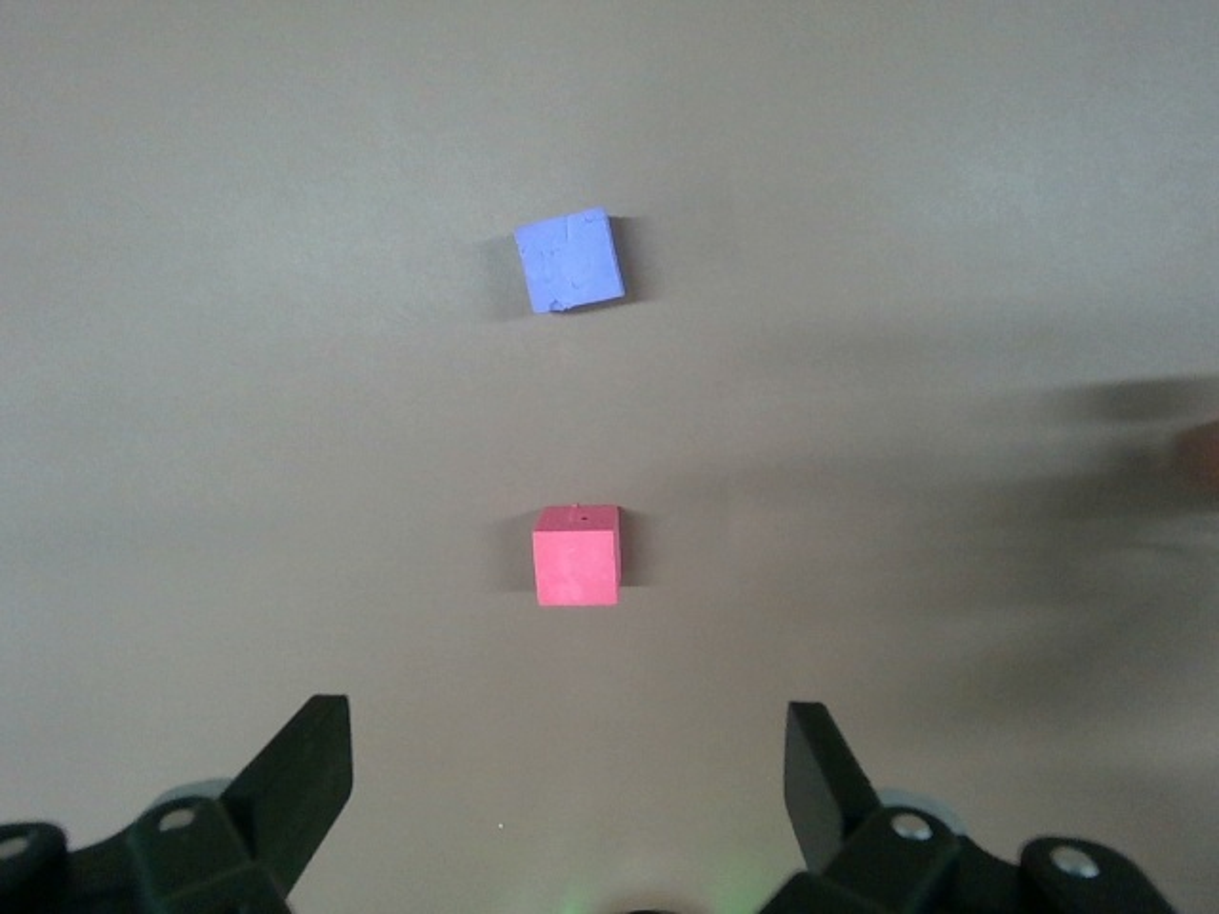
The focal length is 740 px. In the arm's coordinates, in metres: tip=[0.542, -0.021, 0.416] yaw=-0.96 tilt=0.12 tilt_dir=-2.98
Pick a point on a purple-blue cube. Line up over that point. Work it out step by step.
Purple-blue cube: pixel (568, 258)
Going straight down, the gripper lands at: (631, 437)
Gap right in the picture ~ -0.038 m
Gap up in the picture ~ 0.132 m
Picture right, in the arm's axes = (cos(yaw), sin(yaw)) = (cos(-0.96), sin(-0.96)) = (0.574, -0.819)
Picture up, in the arm's axes = (-sin(yaw), cos(yaw)) = (0.819, 0.574)
Move = gap right * picture right + gap up * picture up = -0.038 * (0.574, -0.819) + 0.132 * (0.819, 0.574) = (0.086, 0.107) m
Target = tip + move = (0.542, -0.021) + (0.086, 0.107) = (0.628, 0.086) m
Length of the move = sqrt(0.086**2 + 0.107**2) = 0.137 m
Lined up before moving (within 0.02 m)? 0.137 >= 0.02, so no
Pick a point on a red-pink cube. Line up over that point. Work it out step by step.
Red-pink cube: pixel (578, 566)
Going straight down, the gripper lands at: (631, 437)
Gap right in the picture ~ -0.039 m
Gap up in the picture ~ -0.087 m
Picture right, in the arm's axes = (cos(yaw), sin(yaw)) = (cos(-0.96), sin(-0.96)) = (0.574, -0.819)
Picture up, in the arm's axes = (-sin(yaw), cos(yaw)) = (0.819, 0.574)
Move = gap right * picture right + gap up * picture up = -0.039 * (0.574, -0.819) + (-0.087) * (0.819, 0.574) = (-0.094, -0.018) m
Target = tip + move = (0.542, -0.021) + (-0.094, -0.018) = (0.448, -0.039) m
Length of the move = sqrt((-0.094)**2 + (-0.018)**2) = 0.096 m
Lined up before moving (within 0.02 m)? 0.096 >= 0.02, so no
